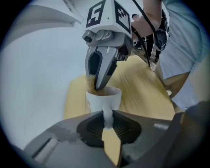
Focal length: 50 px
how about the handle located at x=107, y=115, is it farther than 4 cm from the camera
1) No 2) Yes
2) Yes
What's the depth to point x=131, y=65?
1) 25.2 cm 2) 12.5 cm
1) 25.2 cm
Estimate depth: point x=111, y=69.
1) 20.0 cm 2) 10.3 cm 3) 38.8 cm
2) 10.3 cm
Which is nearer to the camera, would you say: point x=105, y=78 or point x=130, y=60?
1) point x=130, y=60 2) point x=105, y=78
2) point x=105, y=78
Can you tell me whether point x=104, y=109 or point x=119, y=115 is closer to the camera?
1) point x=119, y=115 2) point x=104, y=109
1) point x=119, y=115
